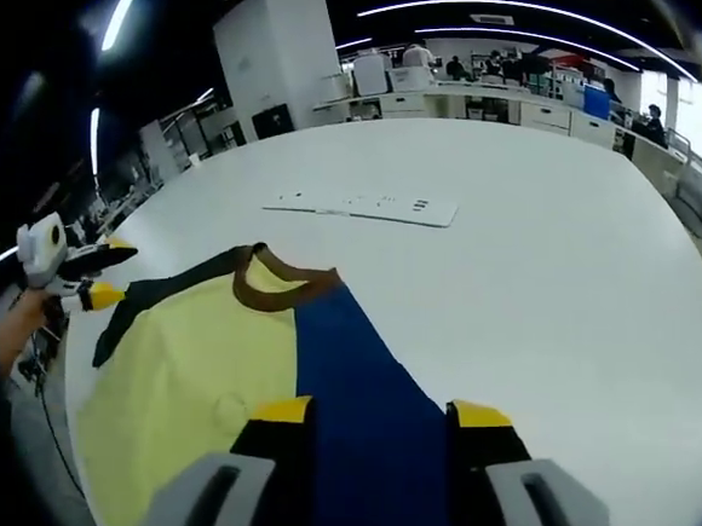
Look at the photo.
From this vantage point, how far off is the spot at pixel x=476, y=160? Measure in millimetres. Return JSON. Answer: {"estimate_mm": 387}
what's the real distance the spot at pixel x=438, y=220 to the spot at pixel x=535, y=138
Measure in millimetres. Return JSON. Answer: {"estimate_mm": 507}
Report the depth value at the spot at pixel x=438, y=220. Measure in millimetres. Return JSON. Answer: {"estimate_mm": 267}
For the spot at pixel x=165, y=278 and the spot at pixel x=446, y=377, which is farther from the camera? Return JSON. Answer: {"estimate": "spot at pixel x=165, y=278"}
